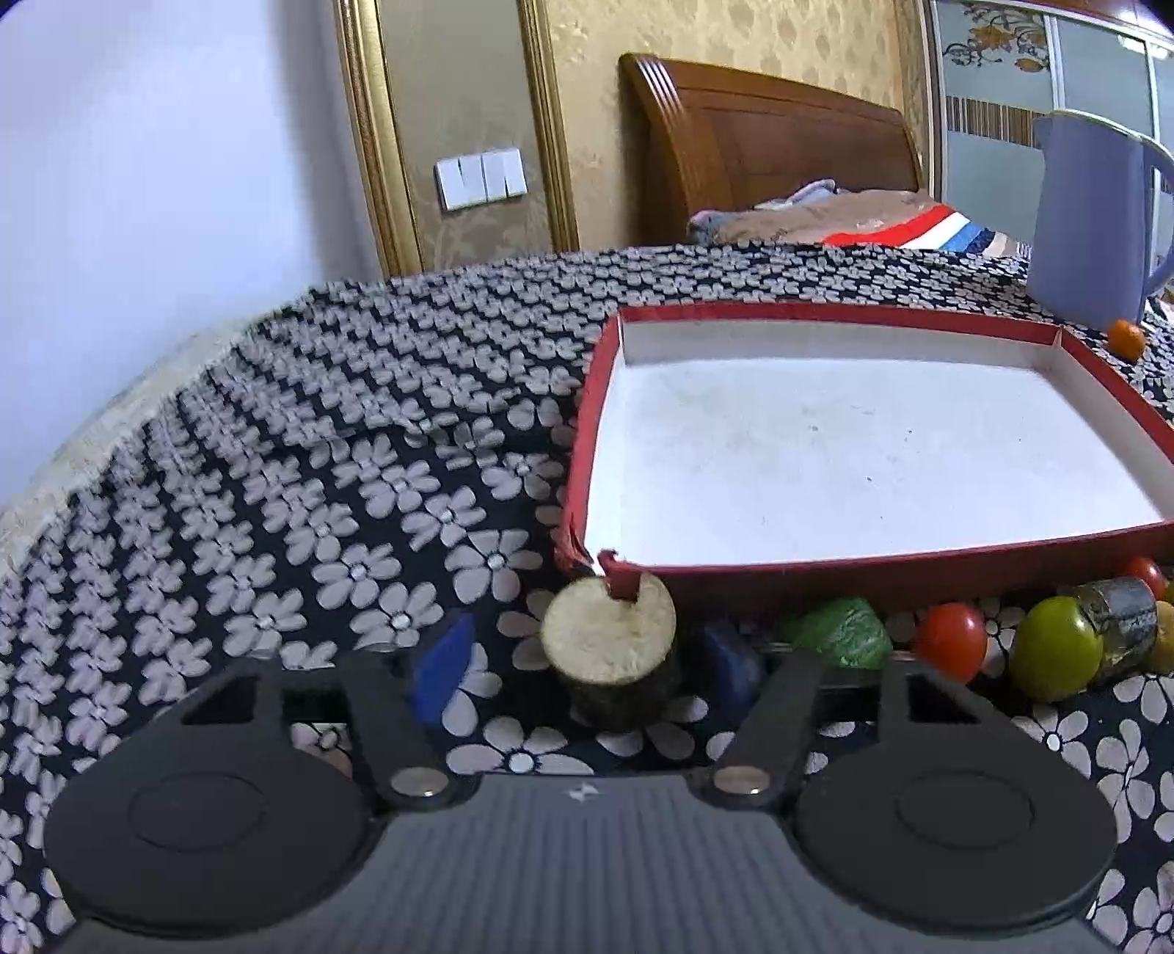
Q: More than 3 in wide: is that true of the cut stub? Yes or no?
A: no
